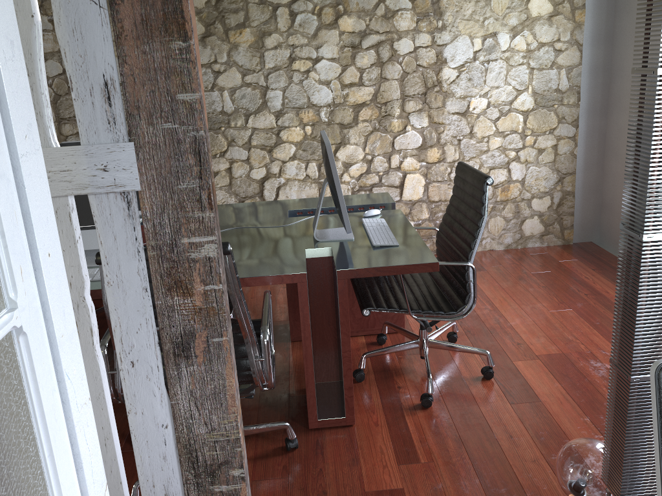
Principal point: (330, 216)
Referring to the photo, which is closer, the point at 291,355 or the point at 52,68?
the point at 291,355

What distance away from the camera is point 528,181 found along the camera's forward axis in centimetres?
447

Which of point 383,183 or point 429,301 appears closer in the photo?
point 429,301

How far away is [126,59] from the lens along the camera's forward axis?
132cm

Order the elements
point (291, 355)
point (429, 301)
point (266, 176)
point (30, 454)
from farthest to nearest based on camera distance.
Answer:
point (266, 176) → point (291, 355) → point (429, 301) → point (30, 454)

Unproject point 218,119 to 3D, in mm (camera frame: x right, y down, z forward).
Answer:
(-823, -706, 4198)

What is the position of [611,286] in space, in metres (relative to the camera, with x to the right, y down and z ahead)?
(1.85, 0.47, 3.78)

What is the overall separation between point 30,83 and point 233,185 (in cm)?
300

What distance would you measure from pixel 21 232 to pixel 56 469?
45cm

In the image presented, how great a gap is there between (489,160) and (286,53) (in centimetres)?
173

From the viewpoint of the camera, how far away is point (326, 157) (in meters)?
2.48

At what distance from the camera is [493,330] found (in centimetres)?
329

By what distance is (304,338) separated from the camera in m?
2.39

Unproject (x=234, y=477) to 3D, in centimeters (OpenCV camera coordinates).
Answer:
(-28, 75, 163)

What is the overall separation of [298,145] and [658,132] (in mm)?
3131

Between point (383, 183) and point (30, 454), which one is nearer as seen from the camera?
point (30, 454)

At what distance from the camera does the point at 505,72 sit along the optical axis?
167 inches

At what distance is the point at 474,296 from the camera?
8.35 ft

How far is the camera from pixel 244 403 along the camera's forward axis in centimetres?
273

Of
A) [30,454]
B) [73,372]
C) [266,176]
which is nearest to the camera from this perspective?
[30,454]

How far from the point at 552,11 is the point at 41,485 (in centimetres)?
426

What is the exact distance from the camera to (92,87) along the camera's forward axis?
4.40ft

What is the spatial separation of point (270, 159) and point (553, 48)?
2.25 m
